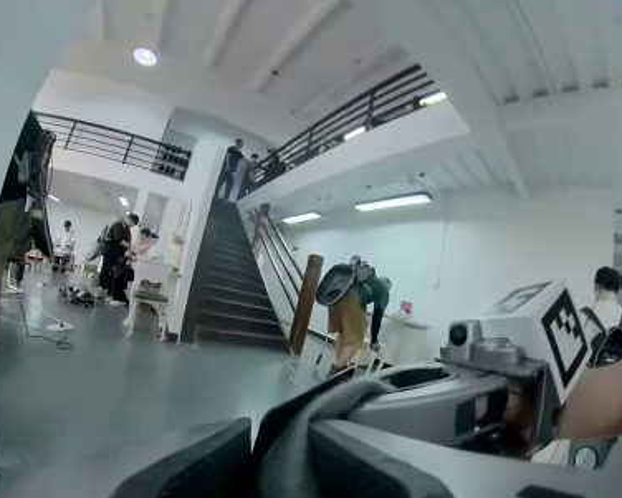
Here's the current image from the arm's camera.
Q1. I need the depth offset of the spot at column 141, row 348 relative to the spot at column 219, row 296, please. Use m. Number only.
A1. -1.37

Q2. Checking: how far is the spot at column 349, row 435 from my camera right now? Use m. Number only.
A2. 0.08

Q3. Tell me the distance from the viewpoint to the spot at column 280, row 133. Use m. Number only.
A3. 7.10

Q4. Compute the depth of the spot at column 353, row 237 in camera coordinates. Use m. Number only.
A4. 4.47

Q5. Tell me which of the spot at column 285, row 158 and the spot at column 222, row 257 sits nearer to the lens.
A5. spot at column 222, row 257

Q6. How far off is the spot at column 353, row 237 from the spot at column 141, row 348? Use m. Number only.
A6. 3.67

